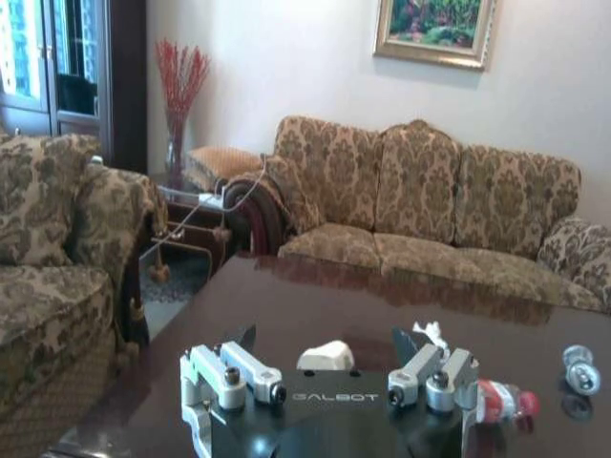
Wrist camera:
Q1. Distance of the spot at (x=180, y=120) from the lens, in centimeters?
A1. approx. 235.0 cm

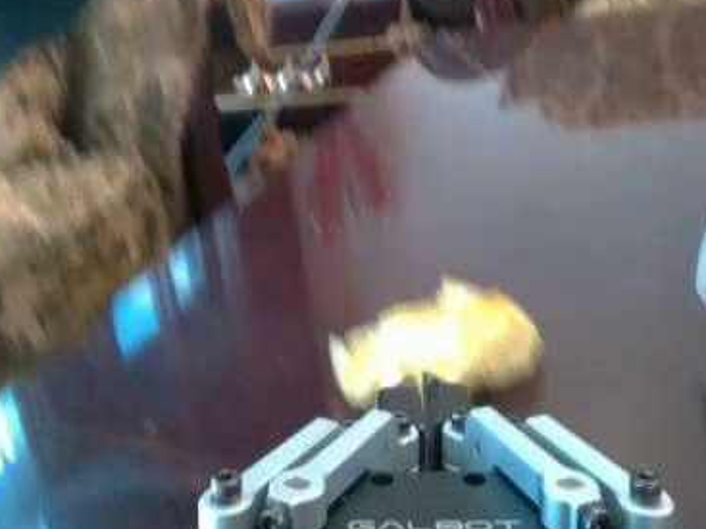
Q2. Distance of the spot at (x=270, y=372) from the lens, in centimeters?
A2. approx. 26.2 cm

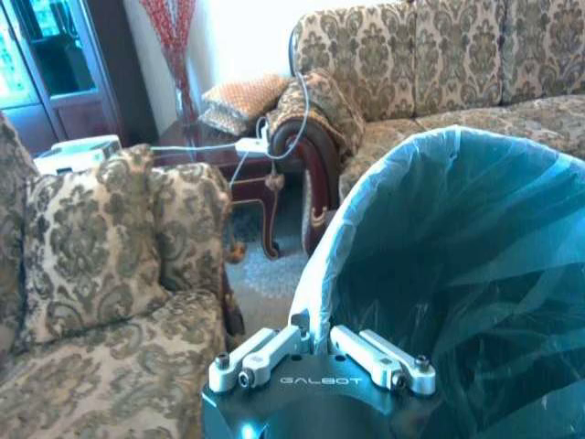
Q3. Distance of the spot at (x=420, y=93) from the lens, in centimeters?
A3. approx. 183.6 cm

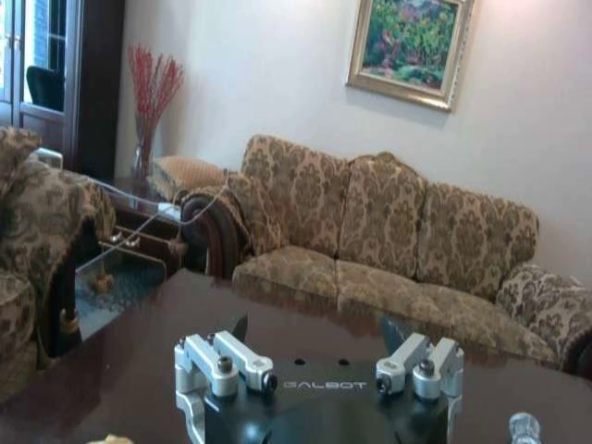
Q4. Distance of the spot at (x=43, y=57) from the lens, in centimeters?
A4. approx. 203.9 cm

